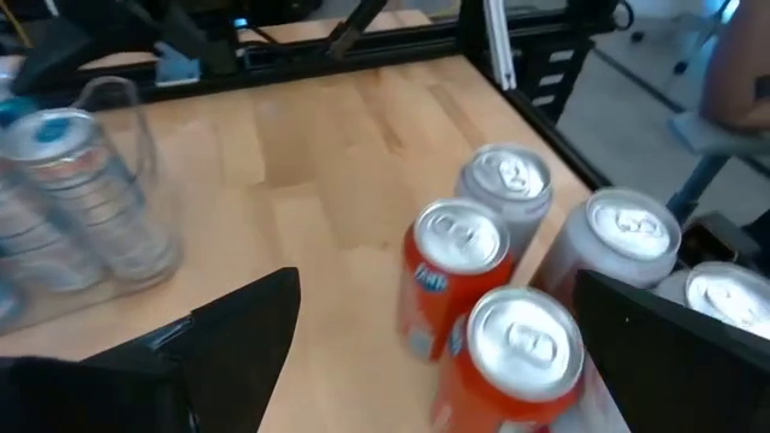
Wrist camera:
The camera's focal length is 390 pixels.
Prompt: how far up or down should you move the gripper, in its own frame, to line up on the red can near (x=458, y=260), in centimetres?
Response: down 3.7 centimetres

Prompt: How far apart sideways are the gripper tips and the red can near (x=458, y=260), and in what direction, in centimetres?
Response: right 2.8 centimetres

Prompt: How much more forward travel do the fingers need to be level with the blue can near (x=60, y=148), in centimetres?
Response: 13.6 centimetres

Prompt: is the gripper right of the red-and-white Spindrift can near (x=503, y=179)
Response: no

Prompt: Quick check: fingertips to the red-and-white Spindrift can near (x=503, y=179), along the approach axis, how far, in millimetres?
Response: 151 millimetres

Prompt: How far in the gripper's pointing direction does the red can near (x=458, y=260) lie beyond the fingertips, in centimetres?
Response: 9.6 centimetres

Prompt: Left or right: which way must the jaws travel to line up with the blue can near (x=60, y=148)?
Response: left

